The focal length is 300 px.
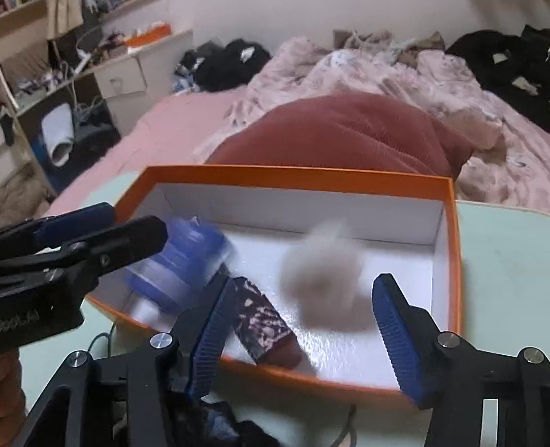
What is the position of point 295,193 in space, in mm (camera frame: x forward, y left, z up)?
(209, -14, 20)

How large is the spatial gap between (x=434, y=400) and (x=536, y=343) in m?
0.150

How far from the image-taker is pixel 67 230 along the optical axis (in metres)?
0.161

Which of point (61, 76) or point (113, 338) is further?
point (61, 76)

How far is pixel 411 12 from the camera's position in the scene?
2.938 ft

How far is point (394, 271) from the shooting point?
0.196 m

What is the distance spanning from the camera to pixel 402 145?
0.305m

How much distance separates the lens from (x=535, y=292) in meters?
0.152

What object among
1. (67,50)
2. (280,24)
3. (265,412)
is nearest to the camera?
(265,412)

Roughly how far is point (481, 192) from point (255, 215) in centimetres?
44.7

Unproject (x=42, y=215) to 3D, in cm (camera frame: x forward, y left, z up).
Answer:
(152.9, 148.7, 2.3)

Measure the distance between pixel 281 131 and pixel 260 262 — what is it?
0.502ft

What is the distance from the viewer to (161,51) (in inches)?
47.02

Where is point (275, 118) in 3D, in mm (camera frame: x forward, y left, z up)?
(342, 1, 122)

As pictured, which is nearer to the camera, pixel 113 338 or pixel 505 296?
pixel 505 296

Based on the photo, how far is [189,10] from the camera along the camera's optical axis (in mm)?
1220

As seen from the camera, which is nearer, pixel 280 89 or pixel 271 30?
pixel 280 89

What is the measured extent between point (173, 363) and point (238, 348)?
12.4 centimetres

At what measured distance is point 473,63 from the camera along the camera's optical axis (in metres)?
0.809

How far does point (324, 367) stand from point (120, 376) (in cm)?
13.1

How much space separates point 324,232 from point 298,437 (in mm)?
135

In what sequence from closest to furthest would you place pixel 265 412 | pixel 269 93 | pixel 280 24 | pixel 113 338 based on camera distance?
pixel 265 412, pixel 113 338, pixel 269 93, pixel 280 24

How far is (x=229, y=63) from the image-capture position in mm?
1168
